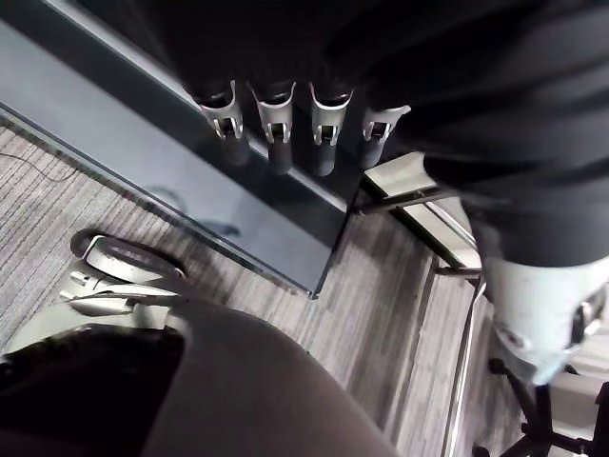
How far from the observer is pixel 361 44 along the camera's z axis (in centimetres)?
5.9

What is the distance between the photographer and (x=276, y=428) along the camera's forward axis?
0.317 ft

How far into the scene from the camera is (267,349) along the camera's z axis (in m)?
0.13

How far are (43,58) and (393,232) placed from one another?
0.89 meters

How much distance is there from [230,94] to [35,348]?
157mm

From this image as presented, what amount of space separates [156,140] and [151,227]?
0.18m

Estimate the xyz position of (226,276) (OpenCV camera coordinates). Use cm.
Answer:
(-19.2, 8.7, 63.9)

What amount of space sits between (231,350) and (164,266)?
0.44 meters

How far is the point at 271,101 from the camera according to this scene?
0.12m

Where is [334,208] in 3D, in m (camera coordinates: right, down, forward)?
(0.047, -0.066, 0.663)

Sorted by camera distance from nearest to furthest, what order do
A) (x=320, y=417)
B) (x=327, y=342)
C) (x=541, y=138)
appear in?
(x=541, y=138) → (x=320, y=417) → (x=327, y=342)

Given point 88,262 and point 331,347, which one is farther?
point 331,347

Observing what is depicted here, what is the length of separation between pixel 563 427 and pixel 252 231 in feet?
4.79

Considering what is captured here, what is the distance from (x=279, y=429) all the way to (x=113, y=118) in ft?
1.64

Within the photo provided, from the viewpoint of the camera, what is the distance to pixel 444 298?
1076 mm

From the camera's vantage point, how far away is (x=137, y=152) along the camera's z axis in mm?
444

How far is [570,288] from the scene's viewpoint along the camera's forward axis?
3.37 inches

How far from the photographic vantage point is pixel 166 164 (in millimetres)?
466

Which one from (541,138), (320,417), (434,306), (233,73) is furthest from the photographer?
(434,306)

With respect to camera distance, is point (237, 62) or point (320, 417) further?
point (320, 417)

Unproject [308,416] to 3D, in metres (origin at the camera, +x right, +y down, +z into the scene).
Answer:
(-0.002, 0.065, 0.105)

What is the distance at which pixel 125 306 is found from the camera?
0.719 ft
